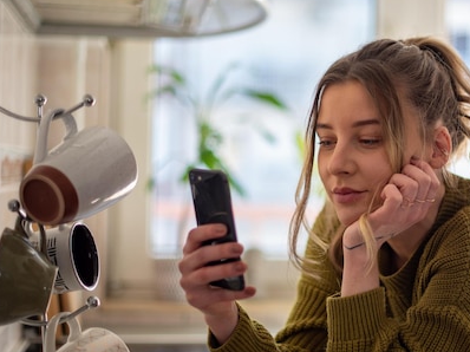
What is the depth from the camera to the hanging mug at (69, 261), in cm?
88.3
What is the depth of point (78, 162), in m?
0.779
